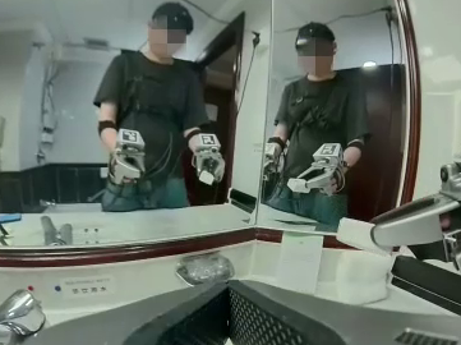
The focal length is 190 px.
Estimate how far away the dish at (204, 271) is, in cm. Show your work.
True size ≈ 10.7 cm
Edges: (176, 273), (231, 264)
Apparent size = √((231 - 176)² + (273 - 264)²) = 56 px
Distance from the camera = focal length · true size / apparent size = 190 · 10.7 / 56 = 36.3 cm
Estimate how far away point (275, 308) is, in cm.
7.5
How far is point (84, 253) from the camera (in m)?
0.278
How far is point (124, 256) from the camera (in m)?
0.311
